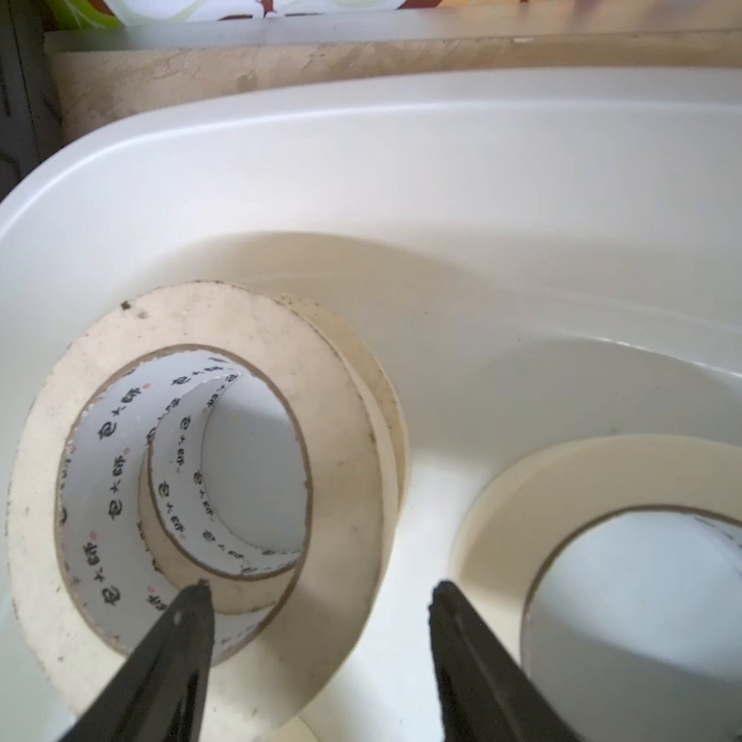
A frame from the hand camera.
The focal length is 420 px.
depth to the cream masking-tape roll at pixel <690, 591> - 129 mm
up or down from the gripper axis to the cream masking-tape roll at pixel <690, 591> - down
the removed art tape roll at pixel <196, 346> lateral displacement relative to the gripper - 32 mm to the left
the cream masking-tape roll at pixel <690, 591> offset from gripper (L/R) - 116 mm to the right
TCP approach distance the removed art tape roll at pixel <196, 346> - 39 mm
